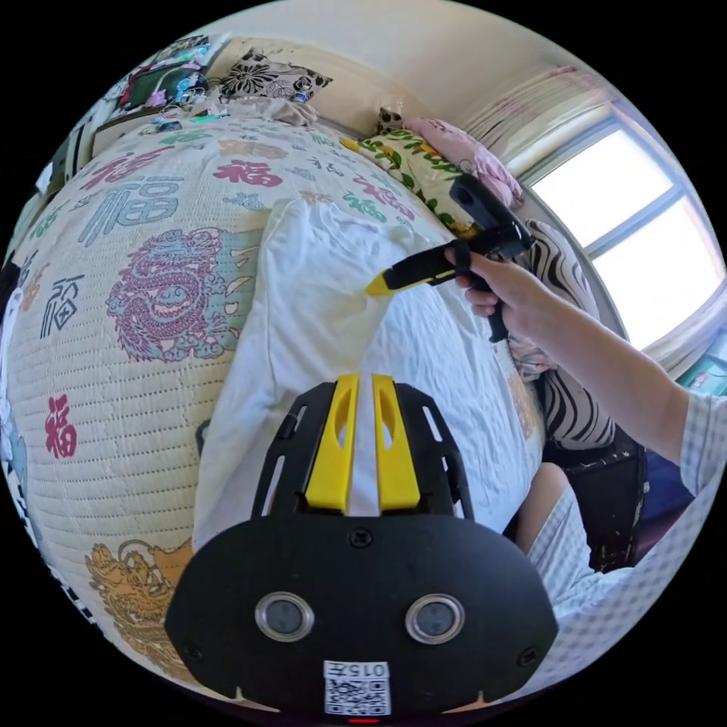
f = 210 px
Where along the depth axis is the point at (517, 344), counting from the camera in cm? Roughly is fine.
Depth: 65 centimeters.

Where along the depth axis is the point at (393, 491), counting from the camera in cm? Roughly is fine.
Depth: 6 centimeters.

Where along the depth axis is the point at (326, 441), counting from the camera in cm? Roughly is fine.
Depth: 8 centimeters.

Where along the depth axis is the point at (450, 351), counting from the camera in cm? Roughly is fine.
Depth: 36 centimeters.

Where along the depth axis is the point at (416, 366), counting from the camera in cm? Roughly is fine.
Depth: 30 centimeters.

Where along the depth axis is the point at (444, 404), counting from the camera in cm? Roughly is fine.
Depth: 30 centimeters.

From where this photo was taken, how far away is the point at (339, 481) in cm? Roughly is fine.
Approximately 7 centimeters.

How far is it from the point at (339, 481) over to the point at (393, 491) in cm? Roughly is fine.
Straight line: 2 centimeters.

